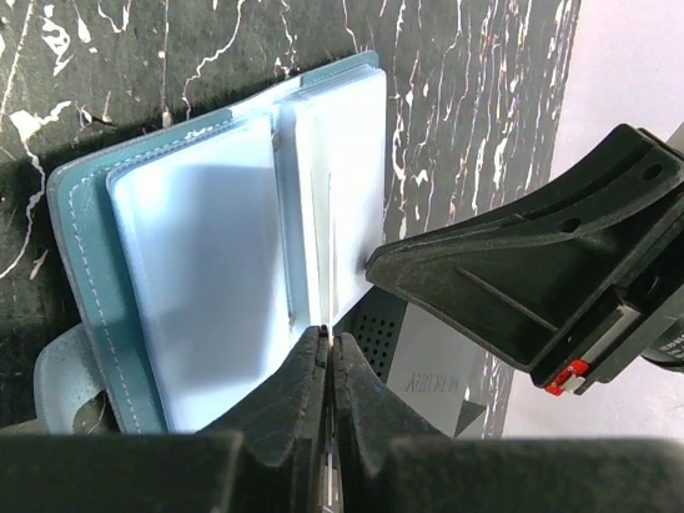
Where along the depth axis is the spot at (462, 415), counting from the camera (inches)? Just the number.
17.2
Where along the depth axis is the spot at (494, 306), counting from the camera (inches)? Just the number.
8.9
Where along the depth axis is the spot at (61, 97), counting from the camera (inches)? Just the number.
4.9
